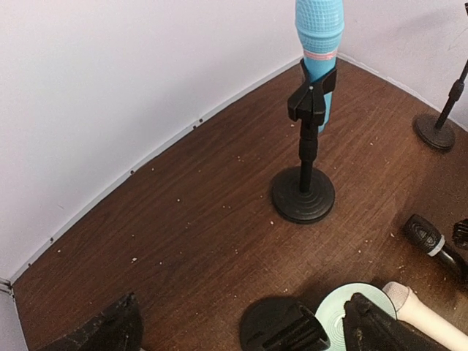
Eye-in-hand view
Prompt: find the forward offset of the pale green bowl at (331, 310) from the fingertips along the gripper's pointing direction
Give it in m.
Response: 0.121

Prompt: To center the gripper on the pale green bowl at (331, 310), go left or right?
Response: right

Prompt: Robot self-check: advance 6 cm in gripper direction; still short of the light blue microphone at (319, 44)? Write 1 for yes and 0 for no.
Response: 1

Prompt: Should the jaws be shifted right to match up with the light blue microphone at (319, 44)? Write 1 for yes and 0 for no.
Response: 1

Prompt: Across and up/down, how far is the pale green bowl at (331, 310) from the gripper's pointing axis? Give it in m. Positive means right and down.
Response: 0.115, 0.176

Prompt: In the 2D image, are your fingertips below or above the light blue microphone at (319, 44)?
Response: below

